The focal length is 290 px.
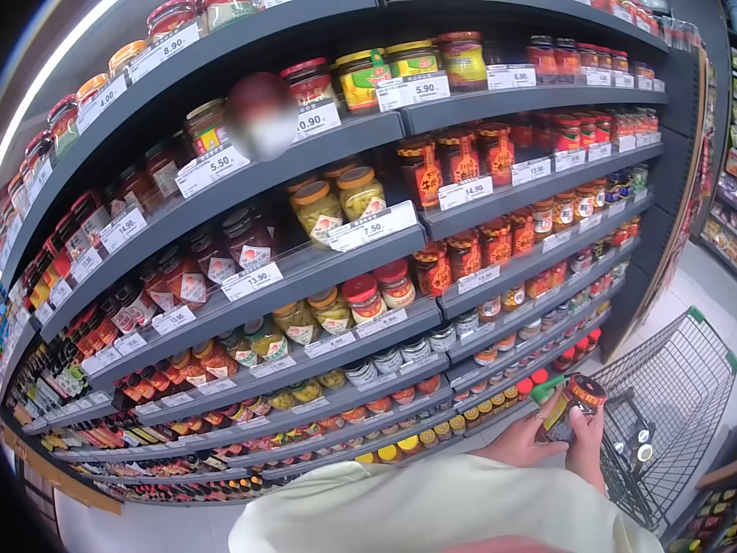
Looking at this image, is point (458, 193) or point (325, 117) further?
point (458, 193)

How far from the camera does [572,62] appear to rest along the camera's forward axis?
0.31 meters

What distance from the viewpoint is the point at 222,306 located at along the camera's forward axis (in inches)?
16.40

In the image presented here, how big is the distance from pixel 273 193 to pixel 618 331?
154.1 centimetres

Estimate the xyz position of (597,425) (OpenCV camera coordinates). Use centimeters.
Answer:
(30.3, 21.0, 25.3)

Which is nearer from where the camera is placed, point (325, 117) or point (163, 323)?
point (325, 117)

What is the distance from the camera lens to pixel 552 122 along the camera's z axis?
16.99 inches

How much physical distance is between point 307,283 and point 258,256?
0.375 feet

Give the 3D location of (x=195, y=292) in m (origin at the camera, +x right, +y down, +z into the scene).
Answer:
(-0.294, 0.028, 0.416)

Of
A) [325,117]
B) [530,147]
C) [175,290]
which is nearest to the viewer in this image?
[325,117]

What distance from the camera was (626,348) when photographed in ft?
3.79

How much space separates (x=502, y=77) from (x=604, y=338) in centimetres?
140.3

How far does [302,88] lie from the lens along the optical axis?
29.4cm

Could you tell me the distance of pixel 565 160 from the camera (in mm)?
419

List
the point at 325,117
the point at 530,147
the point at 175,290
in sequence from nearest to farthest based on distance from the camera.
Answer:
the point at 325,117, the point at 175,290, the point at 530,147

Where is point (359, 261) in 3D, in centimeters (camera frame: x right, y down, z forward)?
(-1.6, -2.5, 49.3)

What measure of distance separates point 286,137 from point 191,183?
0.443 ft

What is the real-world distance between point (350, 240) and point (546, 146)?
0.48 metres

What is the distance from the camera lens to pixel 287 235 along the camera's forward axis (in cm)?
48.9

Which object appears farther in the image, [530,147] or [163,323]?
[530,147]

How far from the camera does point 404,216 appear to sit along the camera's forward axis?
414 millimetres

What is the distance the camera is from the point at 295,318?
523 millimetres

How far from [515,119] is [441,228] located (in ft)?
1.10
